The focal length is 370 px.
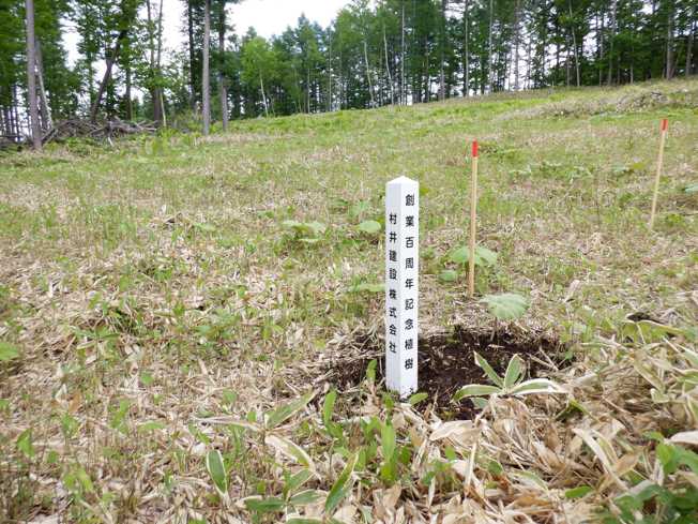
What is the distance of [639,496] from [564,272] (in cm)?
253

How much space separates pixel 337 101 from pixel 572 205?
53.8 metres

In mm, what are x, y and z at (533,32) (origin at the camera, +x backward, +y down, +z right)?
(-38469, -23802, 19186)

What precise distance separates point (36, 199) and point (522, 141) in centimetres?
928

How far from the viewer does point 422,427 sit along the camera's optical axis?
1.82m

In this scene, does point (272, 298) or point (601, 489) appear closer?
point (601, 489)

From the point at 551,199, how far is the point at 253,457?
4945 millimetres

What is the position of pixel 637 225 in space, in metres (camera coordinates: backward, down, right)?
(-4.14, -0.41, 3.23)

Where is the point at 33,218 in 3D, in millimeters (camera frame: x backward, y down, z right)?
(-4746, -563, -4041)

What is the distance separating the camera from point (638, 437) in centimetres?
151

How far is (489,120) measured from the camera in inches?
548

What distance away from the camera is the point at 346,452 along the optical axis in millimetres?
1551

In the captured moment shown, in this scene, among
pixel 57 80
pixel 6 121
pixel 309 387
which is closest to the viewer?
pixel 309 387

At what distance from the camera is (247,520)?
1478 mm

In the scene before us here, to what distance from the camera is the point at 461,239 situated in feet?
13.3

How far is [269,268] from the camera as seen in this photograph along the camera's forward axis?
12.1 feet

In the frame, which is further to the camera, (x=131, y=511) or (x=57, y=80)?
(x=57, y=80)

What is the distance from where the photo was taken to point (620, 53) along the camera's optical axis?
31.7m

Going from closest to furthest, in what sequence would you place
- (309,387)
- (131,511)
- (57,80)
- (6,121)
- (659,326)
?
(131,511)
(659,326)
(309,387)
(57,80)
(6,121)

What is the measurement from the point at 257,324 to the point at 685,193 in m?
5.47

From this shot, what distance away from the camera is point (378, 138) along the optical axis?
37.7 feet

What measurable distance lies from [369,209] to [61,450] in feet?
12.6

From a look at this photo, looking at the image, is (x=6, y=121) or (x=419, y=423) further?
(x=6, y=121)
